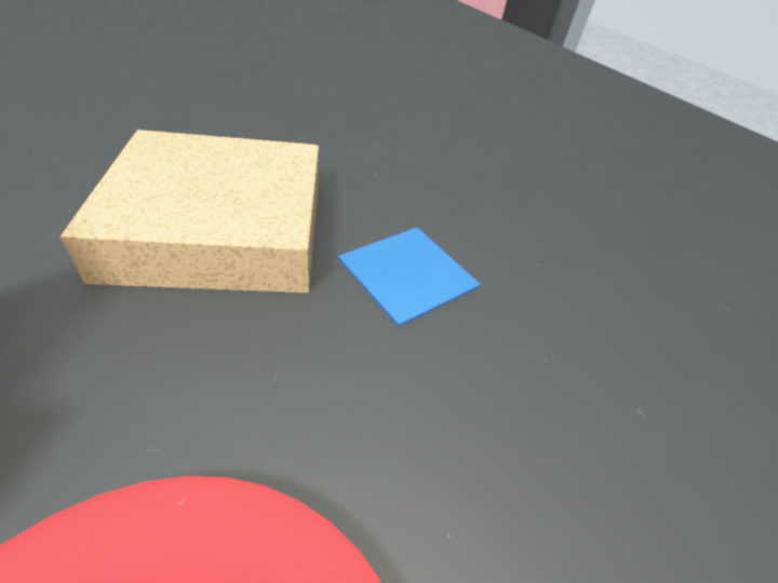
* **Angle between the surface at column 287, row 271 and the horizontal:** 90 degrees
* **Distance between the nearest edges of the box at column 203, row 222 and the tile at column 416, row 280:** 1.7 centimetres
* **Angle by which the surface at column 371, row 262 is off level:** 0 degrees
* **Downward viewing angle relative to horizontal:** 45 degrees
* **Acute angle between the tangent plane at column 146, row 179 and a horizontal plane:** 0 degrees
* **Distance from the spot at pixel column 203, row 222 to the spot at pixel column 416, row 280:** 12.7 centimetres
